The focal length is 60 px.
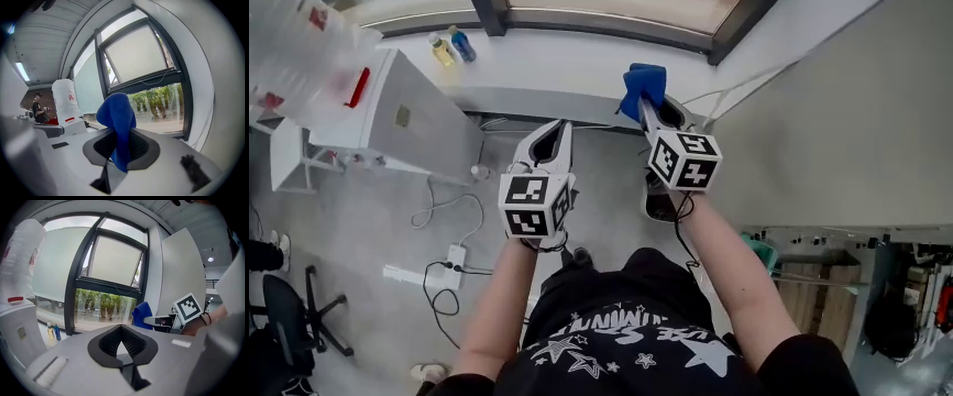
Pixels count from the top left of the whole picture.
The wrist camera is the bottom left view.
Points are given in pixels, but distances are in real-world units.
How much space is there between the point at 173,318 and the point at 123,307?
0.788 m

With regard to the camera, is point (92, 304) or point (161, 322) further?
point (92, 304)

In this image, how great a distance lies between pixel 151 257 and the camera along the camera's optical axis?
28.65 inches

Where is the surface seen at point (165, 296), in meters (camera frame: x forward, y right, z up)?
(0.494, 0.431, 0.010)

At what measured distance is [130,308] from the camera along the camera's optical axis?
0.926 meters

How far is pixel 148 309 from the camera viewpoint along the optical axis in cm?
21.1

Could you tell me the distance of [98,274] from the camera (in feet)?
2.637

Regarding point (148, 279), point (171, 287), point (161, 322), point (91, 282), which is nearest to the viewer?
point (161, 322)

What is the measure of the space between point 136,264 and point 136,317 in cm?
99.0

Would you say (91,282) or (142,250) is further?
(142,250)

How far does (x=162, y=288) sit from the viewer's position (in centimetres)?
53.9

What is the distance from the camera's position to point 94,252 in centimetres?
70.5

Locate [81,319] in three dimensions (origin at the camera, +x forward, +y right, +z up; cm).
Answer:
(73.5, -60.4, -32.5)

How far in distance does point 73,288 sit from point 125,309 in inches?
30.16

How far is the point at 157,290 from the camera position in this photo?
59.5 centimetres

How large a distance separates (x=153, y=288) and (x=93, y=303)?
2.708ft

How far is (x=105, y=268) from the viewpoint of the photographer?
2.648ft
